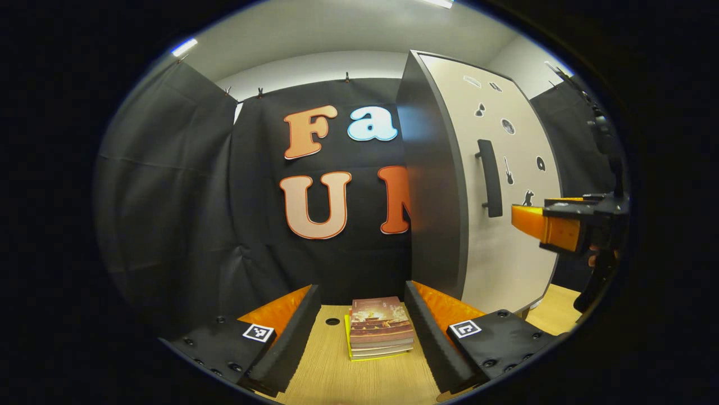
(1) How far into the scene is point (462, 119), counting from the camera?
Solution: 274 mm
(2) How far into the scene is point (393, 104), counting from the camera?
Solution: 783 mm
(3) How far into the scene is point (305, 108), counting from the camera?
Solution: 782 mm
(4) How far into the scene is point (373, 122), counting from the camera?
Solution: 773 mm
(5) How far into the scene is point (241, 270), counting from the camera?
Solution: 612 mm
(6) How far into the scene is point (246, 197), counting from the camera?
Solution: 699 mm
